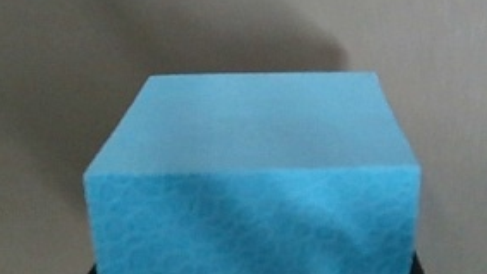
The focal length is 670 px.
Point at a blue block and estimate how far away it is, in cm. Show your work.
Location: (252, 199)
Opposite edges: (97, 263), (412, 253)
Size in the image = sqrt((412 - 97)^2 + (263 - 253)^2) = 315 px
True size ≈ 5.6 cm
Distance from the camera = focal length * true size / size in the image = 670 * 5.6 / 315 = 11.9 cm
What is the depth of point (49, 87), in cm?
18.2
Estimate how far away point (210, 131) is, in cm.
13.1
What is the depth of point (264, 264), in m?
0.118
